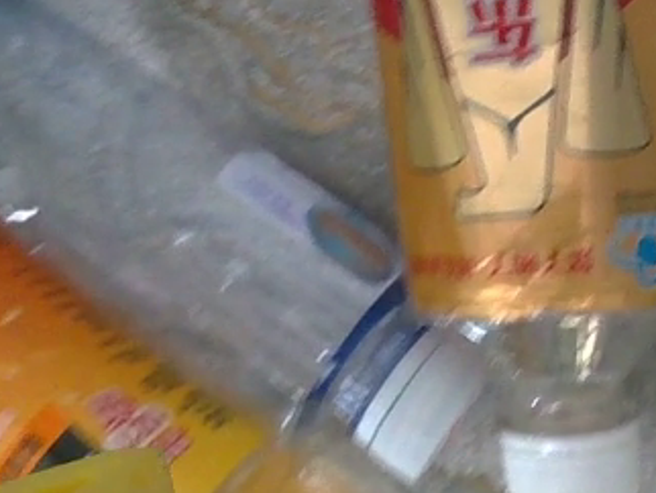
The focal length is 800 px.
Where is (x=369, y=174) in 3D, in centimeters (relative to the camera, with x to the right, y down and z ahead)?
(1.2, -2.0, 22.4)

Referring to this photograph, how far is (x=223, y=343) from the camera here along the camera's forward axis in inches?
8.13

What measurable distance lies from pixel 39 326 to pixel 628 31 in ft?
0.503

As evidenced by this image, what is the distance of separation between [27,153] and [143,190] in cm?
3.7

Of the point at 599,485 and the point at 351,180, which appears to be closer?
the point at 599,485

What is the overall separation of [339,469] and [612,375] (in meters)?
0.071

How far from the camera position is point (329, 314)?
0.692 feet

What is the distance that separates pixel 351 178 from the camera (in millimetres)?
226

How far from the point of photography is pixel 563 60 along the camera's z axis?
0.470ft

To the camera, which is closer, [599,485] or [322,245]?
[599,485]

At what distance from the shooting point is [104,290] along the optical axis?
0.217 meters

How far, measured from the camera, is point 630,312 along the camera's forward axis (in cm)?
14.7

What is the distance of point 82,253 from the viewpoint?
0.710ft

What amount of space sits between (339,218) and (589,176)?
9.4 cm

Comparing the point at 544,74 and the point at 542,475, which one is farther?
the point at 542,475

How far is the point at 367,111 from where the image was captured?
0.224 meters

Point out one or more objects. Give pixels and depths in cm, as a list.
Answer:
- red-and-gold-labelled bottle [522, 98]: 14.6 cm

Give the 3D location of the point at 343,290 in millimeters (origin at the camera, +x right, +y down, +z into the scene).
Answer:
(5, 12, 217)
